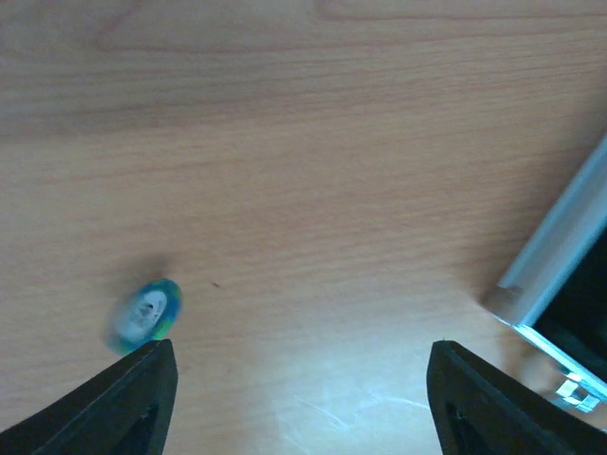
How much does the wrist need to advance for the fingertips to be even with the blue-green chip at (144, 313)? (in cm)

Roughly 7.1 cm.

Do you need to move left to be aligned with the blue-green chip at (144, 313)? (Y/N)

Y.

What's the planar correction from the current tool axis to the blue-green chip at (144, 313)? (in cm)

Left by 7.6 cm, down by 4.0 cm.

